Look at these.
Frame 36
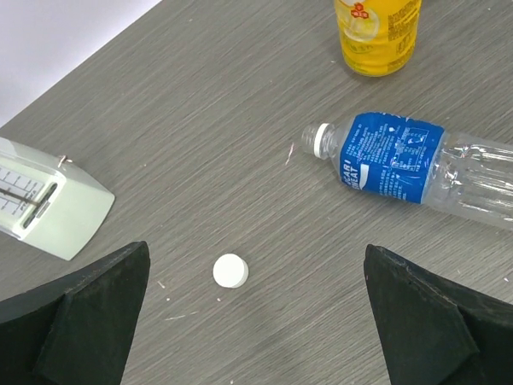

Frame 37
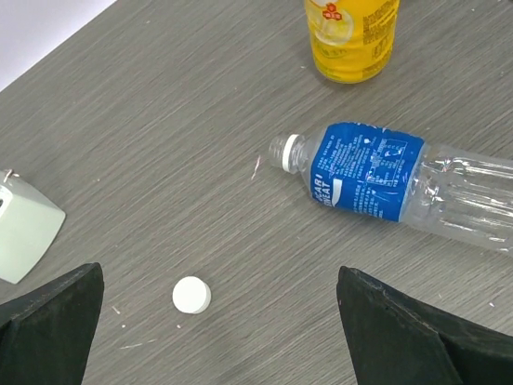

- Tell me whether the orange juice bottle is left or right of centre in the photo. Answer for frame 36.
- Right
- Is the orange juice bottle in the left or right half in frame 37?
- Right
